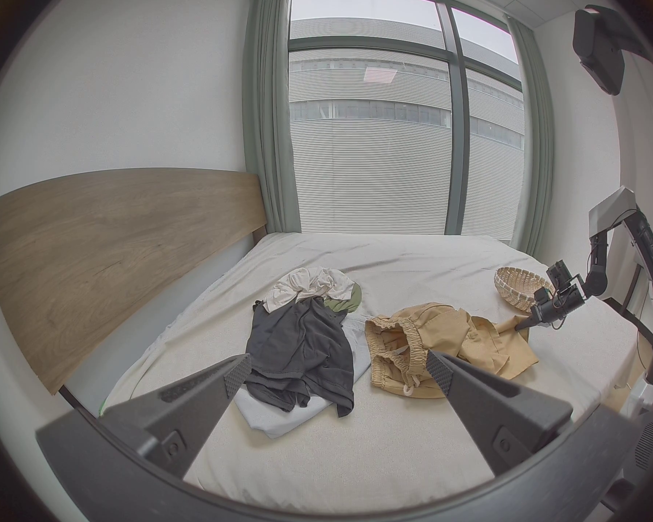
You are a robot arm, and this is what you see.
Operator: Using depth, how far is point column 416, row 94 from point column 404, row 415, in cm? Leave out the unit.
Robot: 195.6
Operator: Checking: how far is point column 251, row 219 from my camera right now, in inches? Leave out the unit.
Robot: 46.7
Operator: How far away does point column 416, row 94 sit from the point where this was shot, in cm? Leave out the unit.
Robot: 113.5
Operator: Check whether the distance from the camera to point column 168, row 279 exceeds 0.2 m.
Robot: yep
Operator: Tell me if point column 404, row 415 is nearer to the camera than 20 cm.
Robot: nope
